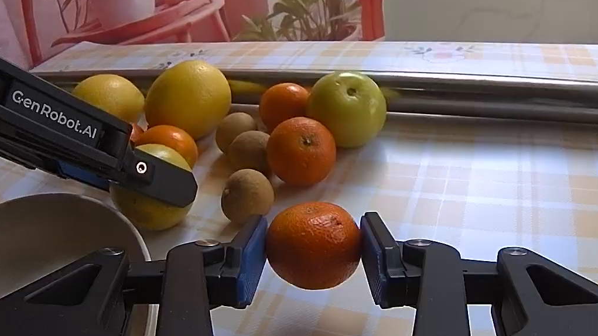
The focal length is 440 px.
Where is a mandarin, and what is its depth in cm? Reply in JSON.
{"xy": [314, 243], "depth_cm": 12.5}
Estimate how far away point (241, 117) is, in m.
0.278
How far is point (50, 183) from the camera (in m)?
0.282
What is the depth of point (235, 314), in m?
0.171
